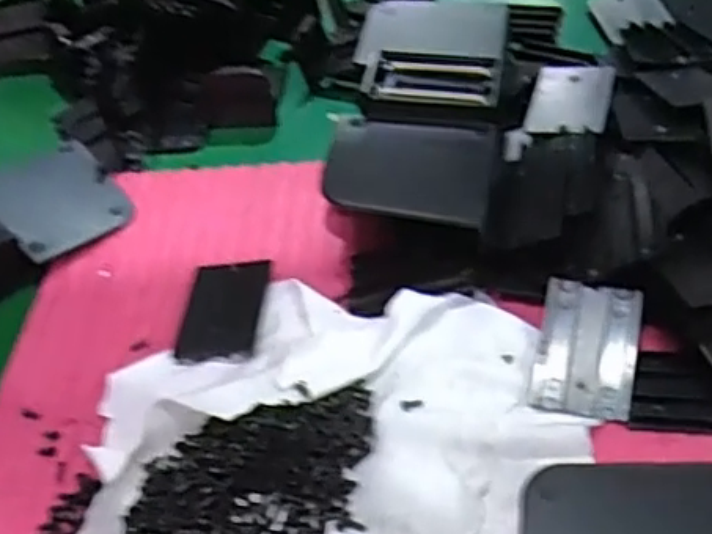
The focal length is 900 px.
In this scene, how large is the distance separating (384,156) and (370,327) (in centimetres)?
7.6

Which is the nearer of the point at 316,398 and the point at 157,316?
the point at 316,398

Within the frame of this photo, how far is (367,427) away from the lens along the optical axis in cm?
33.4

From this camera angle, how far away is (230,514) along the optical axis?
0.318 meters

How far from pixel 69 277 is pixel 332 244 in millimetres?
123

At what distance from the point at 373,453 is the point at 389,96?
165 millimetres

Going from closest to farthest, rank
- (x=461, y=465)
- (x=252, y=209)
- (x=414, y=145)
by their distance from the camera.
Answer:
(x=461, y=465) < (x=414, y=145) < (x=252, y=209)

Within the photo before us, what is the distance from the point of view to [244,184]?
0.461 meters

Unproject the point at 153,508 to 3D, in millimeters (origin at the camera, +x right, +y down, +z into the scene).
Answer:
(-72, 86, 321)

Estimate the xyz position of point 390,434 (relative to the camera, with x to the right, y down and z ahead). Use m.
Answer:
(0.013, 0.062, 0.332)

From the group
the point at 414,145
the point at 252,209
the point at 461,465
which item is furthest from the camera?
the point at 252,209

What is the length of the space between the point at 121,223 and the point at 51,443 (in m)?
0.128

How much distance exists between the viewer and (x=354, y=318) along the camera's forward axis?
375mm

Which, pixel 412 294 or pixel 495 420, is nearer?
pixel 495 420

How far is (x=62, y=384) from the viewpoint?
37.9cm

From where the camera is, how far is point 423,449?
326mm

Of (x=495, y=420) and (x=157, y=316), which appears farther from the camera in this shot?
(x=157, y=316)

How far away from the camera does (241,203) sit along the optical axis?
1.475 ft

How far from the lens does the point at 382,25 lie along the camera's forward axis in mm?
445

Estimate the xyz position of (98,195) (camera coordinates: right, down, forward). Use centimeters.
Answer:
(-12.8, -3.6, 45.9)

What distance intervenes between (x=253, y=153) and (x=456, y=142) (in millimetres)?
142

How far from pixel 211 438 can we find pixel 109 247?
13.7 cm

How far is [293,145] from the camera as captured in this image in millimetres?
497
